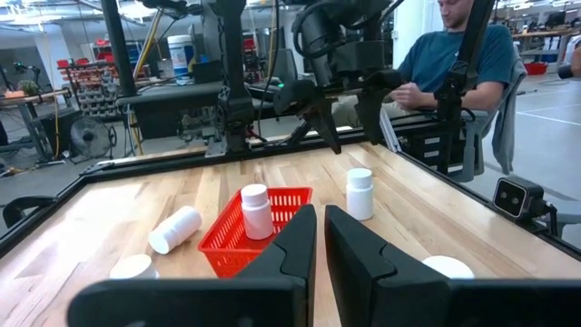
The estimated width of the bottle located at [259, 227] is 38 mm.
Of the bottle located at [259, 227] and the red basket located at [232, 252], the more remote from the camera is the bottle.
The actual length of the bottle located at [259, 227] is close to 77 mm.
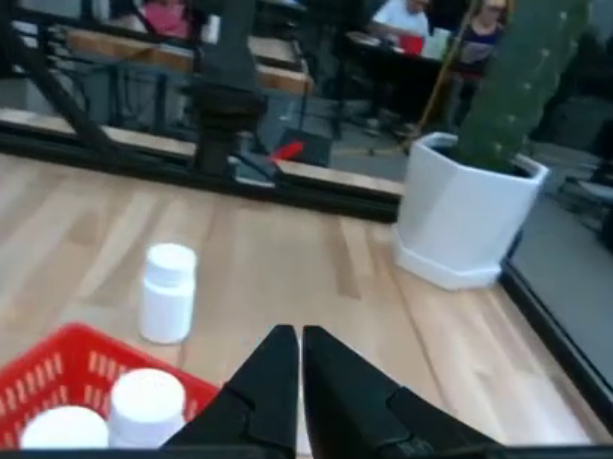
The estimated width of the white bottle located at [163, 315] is 38 mm.
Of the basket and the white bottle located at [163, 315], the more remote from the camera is the white bottle.
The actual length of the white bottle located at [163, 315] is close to 79 mm.
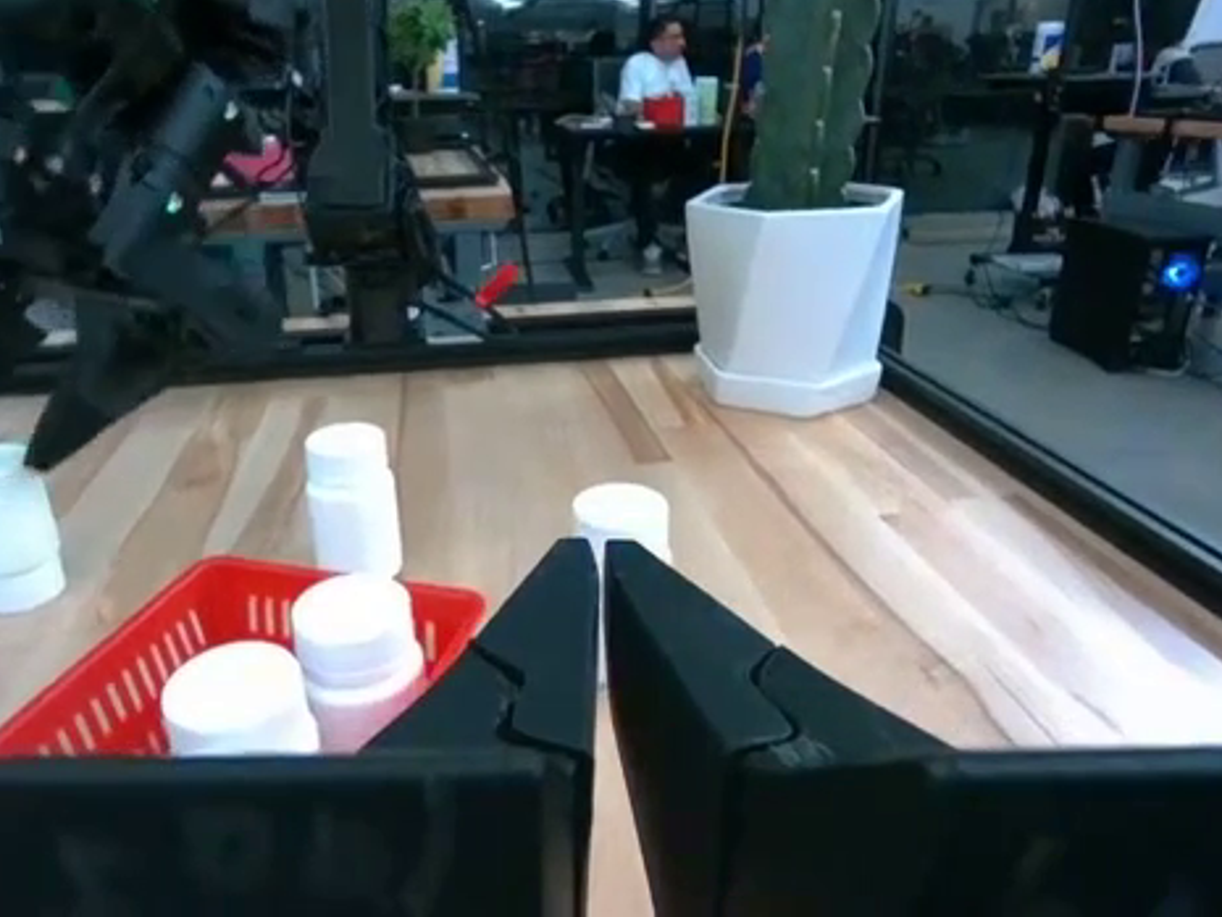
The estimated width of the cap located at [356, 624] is 34 mm.
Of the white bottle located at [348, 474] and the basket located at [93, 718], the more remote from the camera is the white bottle.
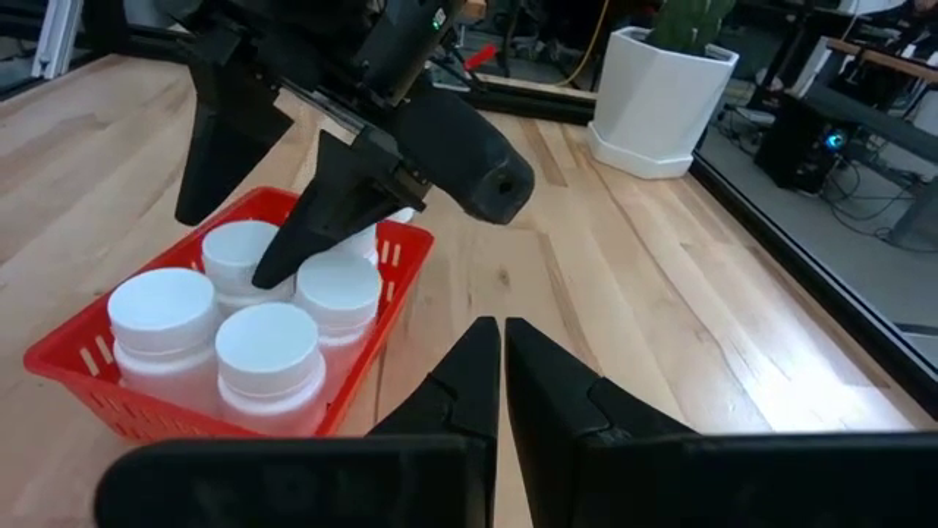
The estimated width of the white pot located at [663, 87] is 124 mm.
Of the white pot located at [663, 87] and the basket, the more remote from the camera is the white pot.
